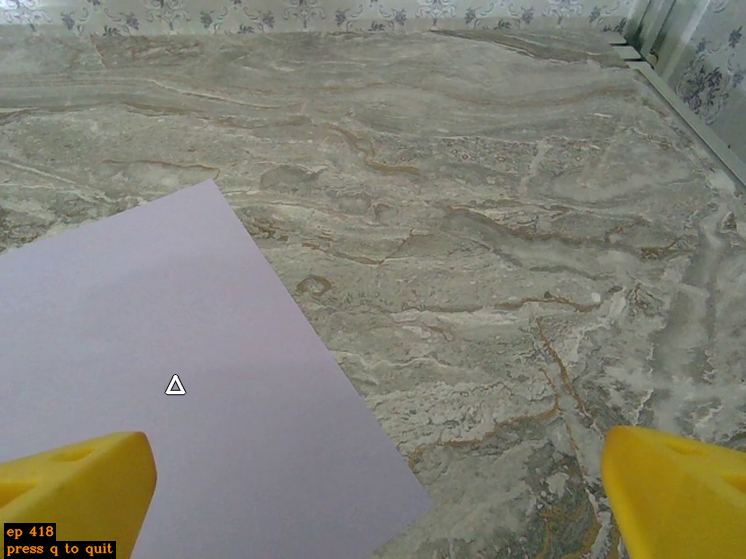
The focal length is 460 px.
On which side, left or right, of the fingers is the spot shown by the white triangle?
left
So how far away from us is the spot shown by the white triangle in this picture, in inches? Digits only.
6.7
